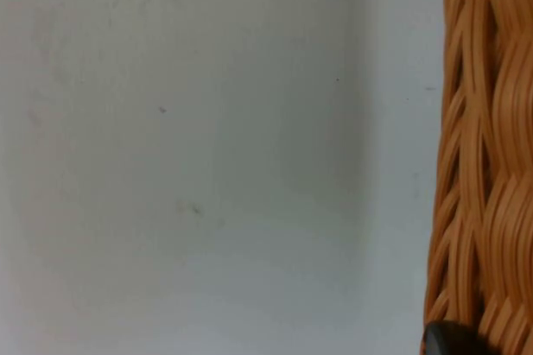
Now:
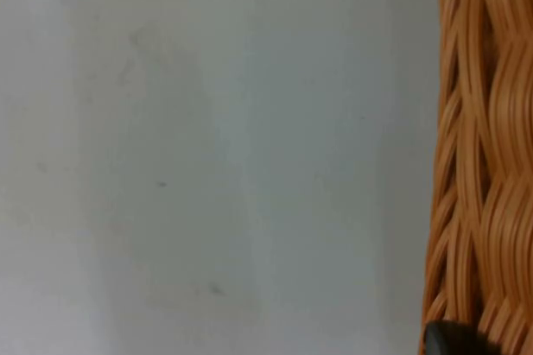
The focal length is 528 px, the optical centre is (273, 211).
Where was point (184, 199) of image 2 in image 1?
[175, 127]
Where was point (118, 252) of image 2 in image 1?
[114, 165]
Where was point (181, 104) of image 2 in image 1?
[181, 42]
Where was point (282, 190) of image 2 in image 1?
[258, 132]
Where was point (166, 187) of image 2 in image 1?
[160, 114]
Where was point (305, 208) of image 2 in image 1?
[275, 150]
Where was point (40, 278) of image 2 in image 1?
[43, 178]
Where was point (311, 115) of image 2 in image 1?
[289, 71]
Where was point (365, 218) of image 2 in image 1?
[322, 166]
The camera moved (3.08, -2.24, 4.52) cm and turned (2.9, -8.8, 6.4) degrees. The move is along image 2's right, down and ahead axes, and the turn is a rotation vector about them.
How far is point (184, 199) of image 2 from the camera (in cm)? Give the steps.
Match in image 1: (175, 127)
Lens distortion: small
Corrected for the turn = (175, 127) rotated by (-2.9, 8.8, -6.4) degrees = (250, 162)
Parallax in x = 250 - 184 = 66 px
Pixels from centre = 250 - 273 = -23 px
Depth = (focal length · move right - pixels from centre · move ahead) / parallax = (528 · 3.08 - (-23) · 4.52) / 66 = (1626.24 - (-103.96)) / 66 = 1730.2 / 66 = 26.2 cm
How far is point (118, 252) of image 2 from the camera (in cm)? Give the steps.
Match in image 1: (114, 165)
Lens distortion: small
Corrected for the turn = (114, 165) rotated by (-2.9, 8.8, -6.4) degrees = (197, 206)
Parallax in x = 197 - 118 = 79 px
Pixels from centre = 197 - 273 = -76 px
Depth = (focal length · move right - pixels from centre · move ahead) / parallax = (528 · 3.08 - (-76) · 4.52) / 79 = (1626.24 - (-343.52)) / 79 = 1969.76 / 79 = 24.9 cm
